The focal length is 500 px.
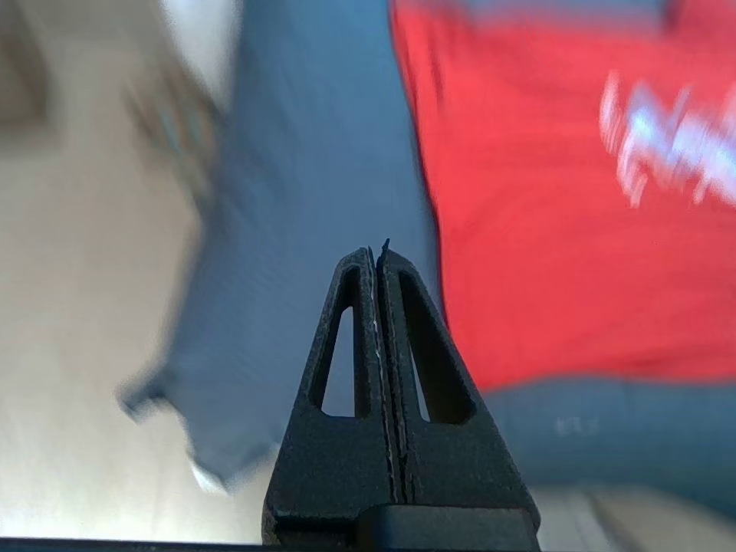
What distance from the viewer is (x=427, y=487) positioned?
0.07m

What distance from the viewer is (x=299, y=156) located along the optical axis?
40.8 cm

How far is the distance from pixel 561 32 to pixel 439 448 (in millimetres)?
563

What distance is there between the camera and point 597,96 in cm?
50.9

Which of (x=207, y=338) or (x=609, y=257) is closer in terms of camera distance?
(x=207, y=338)

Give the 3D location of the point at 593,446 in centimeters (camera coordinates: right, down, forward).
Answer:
(18.9, 14.5, 43.6)

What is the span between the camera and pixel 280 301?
37.6 cm

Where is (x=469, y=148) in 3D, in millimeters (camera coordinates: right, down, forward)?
(88, -112, 449)

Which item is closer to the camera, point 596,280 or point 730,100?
point 596,280

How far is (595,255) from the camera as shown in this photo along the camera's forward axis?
1.455 feet

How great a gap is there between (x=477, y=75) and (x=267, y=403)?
355 millimetres

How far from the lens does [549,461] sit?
17.11 inches

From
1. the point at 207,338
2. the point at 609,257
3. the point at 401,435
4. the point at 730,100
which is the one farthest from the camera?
the point at 730,100

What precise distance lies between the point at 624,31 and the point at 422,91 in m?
0.26

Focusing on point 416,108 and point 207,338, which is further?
point 416,108

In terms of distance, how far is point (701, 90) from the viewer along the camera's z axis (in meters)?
0.54

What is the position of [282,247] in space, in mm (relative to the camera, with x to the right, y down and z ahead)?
(-67, -22, 383)

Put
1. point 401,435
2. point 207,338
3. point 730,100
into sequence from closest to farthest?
1. point 401,435
2. point 207,338
3. point 730,100

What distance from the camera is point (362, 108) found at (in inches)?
17.26

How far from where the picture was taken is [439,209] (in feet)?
1.36

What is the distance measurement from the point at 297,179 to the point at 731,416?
416 mm

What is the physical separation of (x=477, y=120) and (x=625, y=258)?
17.7 cm
